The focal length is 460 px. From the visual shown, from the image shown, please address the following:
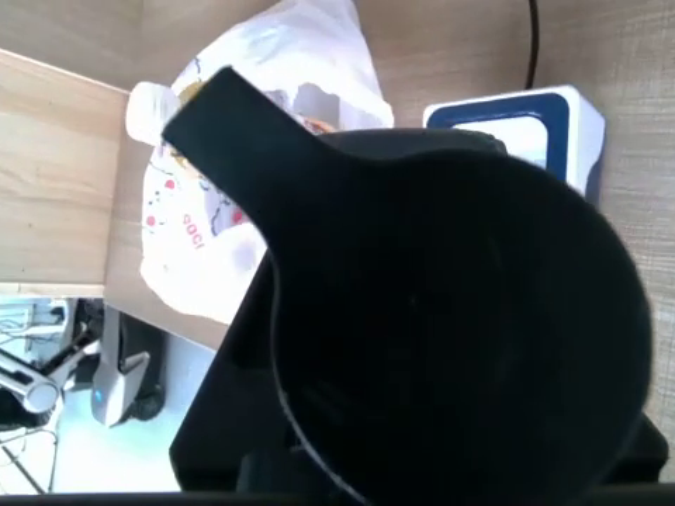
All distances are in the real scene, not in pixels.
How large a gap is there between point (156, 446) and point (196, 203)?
1695 mm

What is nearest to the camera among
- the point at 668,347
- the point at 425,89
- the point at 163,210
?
the point at 668,347

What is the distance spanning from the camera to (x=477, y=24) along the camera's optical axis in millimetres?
359

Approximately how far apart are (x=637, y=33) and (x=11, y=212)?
0.72 meters

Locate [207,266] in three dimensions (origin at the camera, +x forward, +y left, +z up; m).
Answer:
(0.477, 0.133, -0.013)

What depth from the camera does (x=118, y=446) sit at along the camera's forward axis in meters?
2.04

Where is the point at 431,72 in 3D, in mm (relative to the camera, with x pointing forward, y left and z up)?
(381, -78, 150)

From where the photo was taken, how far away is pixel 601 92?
0.29 metres

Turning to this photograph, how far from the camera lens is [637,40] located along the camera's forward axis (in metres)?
0.29

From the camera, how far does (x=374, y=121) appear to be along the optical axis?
1.116ft

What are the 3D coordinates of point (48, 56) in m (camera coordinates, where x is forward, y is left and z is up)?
(0.609, 0.382, 0.260)

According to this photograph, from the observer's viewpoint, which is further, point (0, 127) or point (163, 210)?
point (0, 127)

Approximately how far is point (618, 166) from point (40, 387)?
1.94m

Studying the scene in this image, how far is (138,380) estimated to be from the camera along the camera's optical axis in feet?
5.97

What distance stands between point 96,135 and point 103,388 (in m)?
1.43

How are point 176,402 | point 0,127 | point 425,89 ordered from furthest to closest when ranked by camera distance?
point 176,402
point 0,127
point 425,89

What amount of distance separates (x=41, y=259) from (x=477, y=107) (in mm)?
639

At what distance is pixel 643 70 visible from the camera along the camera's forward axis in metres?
0.28

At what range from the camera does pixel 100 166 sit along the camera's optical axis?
27.34 inches

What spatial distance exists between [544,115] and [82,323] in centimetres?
214.5

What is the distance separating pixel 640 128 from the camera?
279 millimetres

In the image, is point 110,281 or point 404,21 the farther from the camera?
point 110,281

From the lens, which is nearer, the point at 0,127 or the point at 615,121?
the point at 615,121
